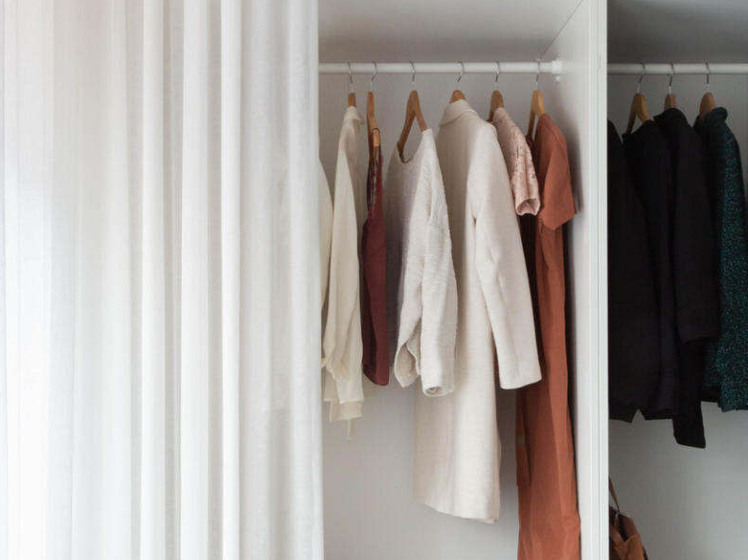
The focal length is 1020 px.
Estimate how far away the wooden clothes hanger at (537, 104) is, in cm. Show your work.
Opposite edges: (540, 60), (531, 138)
Actual size ≈ 18.8 cm
Size in the image = √((540 - 531)² + (138 - 60)²) = 79 px
Depth = focal length · actual size / size in the image = 1020 · 18.8 / 79 = 242.7 cm
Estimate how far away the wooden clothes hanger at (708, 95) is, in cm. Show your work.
Opposite edges: (707, 61), (697, 121)
Actual size ≈ 15.0 cm
Size in the image = √((707 - 697)² + (121 - 61)²) = 61 px
Depth = focal length · actual size / size in the image = 1020 · 15.0 / 61 = 250.8 cm
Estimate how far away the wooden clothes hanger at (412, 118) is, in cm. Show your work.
Opposite edges: (417, 91), (401, 160)
Actual size ≈ 17.5 cm
Size in the image = √((417 - 401)² + (160 - 91)²) = 71 px
Depth = focal length · actual size / size in the image = 1020 · 17.5 / 71 = 251.4 cm
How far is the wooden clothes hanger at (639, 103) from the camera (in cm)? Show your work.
Opposite edges: (644, 64), (631, 133)
Actual size ≈ 17.5 cm
Size in the image = √((644 - 631)² + (133 - 64)²) = 70 px
Depth = focal length · actual size / size in the image = 1020 · 17.5 / 70 = 255.0 cm
